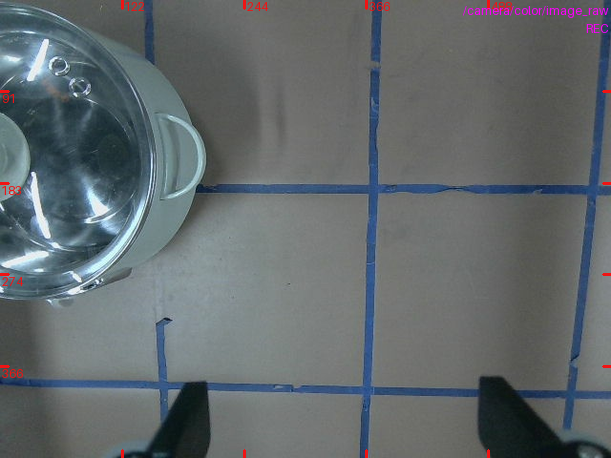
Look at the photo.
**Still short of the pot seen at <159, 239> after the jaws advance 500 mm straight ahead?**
no

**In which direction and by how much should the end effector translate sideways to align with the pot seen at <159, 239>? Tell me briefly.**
Maybe 158 mm left.

